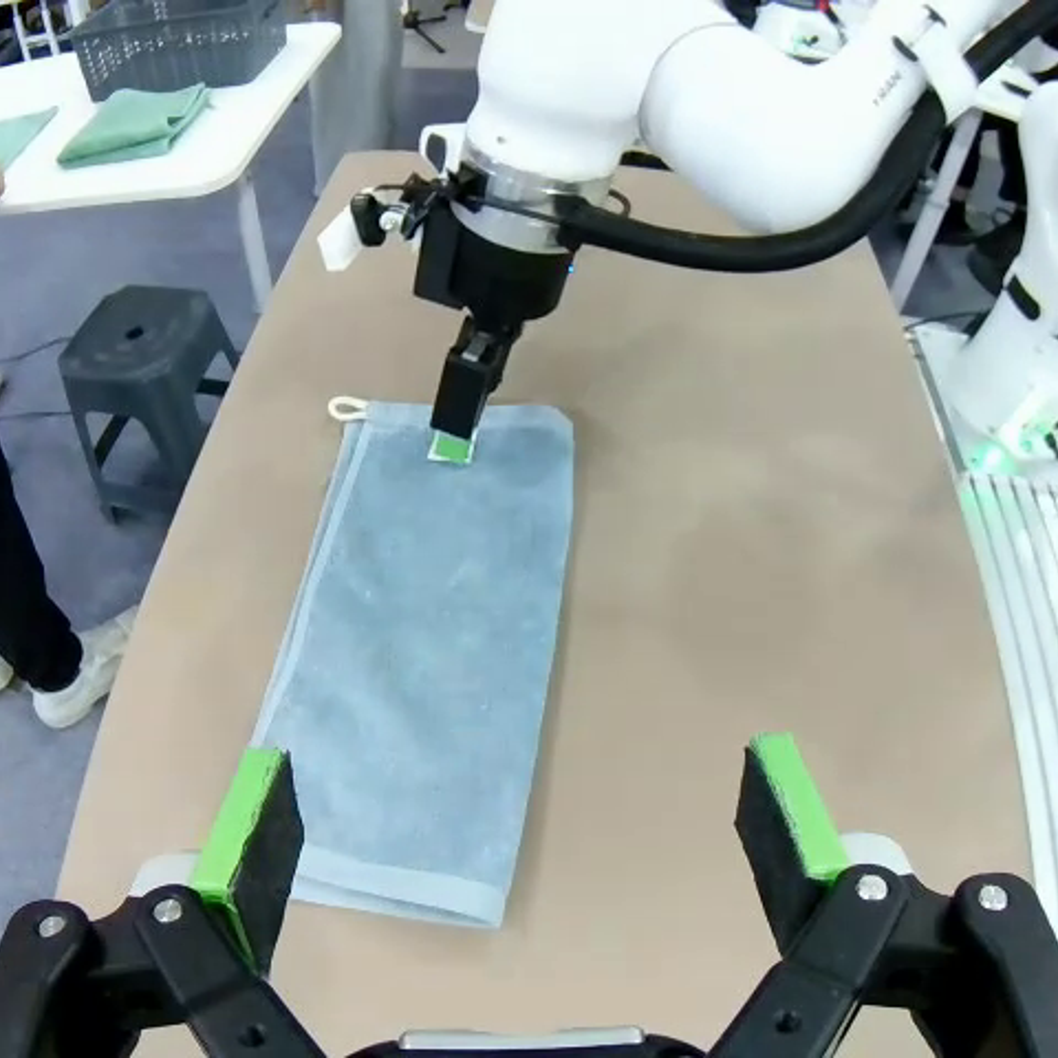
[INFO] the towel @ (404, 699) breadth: 7 inches.
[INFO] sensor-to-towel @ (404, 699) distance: 19 inches.
